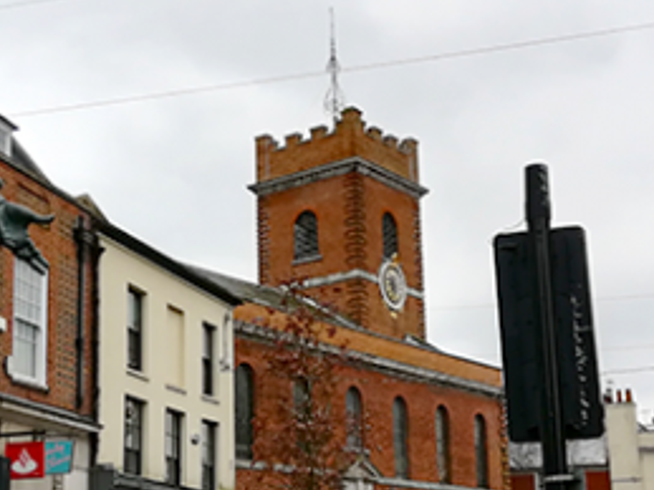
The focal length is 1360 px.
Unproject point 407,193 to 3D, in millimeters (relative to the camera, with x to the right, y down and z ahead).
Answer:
(3746, -2428, 64122)

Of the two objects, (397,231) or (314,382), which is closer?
(314,382)

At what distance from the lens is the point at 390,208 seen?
6280 cm

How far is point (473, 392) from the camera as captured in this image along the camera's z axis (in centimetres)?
5701

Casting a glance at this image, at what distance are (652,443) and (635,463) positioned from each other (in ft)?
4.61

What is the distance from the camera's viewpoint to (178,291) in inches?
1143

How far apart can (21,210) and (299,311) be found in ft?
111

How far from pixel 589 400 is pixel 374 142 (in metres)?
55.6

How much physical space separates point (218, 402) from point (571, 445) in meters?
25.0

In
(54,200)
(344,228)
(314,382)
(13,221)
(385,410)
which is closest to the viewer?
(13,221)

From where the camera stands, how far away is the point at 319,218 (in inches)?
2417

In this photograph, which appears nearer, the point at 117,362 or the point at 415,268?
the point at 117,362

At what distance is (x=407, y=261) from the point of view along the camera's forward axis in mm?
63758

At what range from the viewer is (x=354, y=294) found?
59.3 meters

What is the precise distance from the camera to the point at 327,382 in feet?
120

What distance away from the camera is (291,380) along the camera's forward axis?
121 ft

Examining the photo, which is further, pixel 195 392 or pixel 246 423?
pixel 246 423

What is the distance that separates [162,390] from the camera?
28.1 metres

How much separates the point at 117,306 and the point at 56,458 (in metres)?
7.40

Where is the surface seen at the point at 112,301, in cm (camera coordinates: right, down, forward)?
(-404, 107, 2554)

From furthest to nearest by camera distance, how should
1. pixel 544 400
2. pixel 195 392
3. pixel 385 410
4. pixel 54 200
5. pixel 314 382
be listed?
pixel 385 410
pixel 314 382
pixel 195 392
pixel 54 200
pixel 544 400

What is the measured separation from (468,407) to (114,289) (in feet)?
108

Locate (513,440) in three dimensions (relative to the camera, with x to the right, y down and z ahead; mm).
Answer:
(908, 954, 6837)
